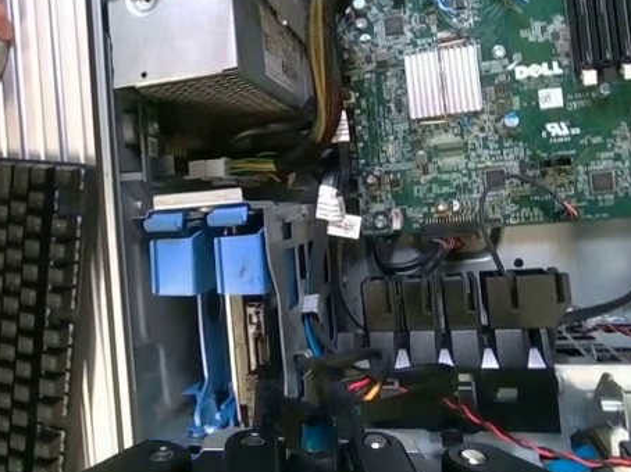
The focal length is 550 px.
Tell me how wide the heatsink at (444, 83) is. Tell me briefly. Something like 4.2 cm.
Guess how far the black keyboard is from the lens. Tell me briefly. Somewhere near 42.9 cm.
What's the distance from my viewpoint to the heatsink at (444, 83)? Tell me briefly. 33.4 cm from the camera.
